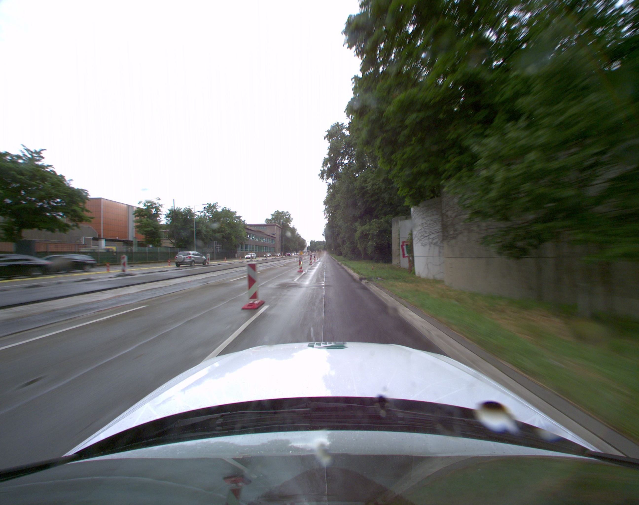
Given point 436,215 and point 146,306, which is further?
point 436,215

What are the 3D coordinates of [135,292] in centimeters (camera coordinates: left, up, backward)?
(736, -159, -933)

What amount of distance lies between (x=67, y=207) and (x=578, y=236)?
34.0 m

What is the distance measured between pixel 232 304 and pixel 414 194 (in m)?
10.2

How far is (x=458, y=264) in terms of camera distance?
884 centimetres

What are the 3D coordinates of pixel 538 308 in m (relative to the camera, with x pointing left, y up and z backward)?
(-5.13, -1.34, -5.71)

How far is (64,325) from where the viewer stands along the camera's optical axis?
5005 mm

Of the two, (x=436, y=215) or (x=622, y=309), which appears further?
(x=436, y=215)

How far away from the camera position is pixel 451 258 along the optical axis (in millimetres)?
9289

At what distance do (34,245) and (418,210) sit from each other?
29537mm

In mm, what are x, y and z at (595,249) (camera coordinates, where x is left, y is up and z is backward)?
(-4210, 25, -3711)

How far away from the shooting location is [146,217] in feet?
131

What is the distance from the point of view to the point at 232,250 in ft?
224

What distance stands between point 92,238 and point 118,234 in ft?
14.9

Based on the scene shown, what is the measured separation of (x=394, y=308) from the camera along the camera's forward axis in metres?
6.52

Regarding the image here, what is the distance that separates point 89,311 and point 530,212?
1172 centimetres

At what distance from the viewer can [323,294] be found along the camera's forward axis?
8489 mm

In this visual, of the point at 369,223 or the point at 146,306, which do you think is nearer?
the point at 146,306

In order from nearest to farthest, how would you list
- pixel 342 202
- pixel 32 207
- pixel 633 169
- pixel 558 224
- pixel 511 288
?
pixel 558 224 → pixel 633 169 → pixel 511 288 → pixel 32 207 → pixel 342 202

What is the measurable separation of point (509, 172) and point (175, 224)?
162 ft

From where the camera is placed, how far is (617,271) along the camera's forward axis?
5704 millimetres

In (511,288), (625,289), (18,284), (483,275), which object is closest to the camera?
(625,289)

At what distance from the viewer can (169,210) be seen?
1755 inches
